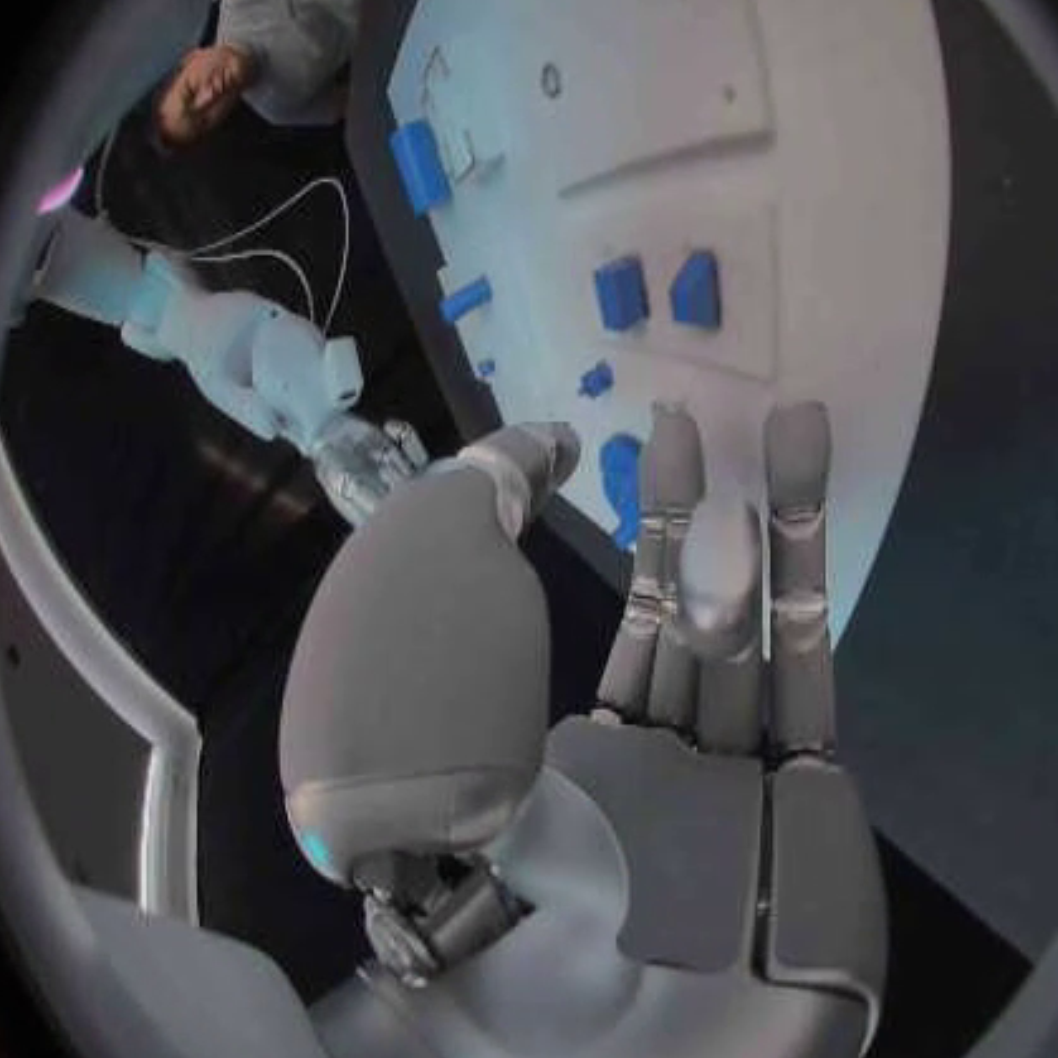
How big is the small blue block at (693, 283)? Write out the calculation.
True size: about 2.2 cm
Edge pixels: (692, 254), (696, 327)
Apparent size = sqrt((696 - 692)^2 + (327 - 254)^2) = 73 px
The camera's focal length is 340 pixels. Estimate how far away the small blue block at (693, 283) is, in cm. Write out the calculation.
Depth = focal length * true size / apparent size = 340 * 2.2 / 73 = 10.2 cm
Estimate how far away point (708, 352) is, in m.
0.124
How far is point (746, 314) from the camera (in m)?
0.102
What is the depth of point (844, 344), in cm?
8.4
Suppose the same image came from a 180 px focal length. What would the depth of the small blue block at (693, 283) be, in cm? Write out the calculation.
Depth = focal length * true size / apparent size = 180 * 2.2 / 73 = 5.4 cm
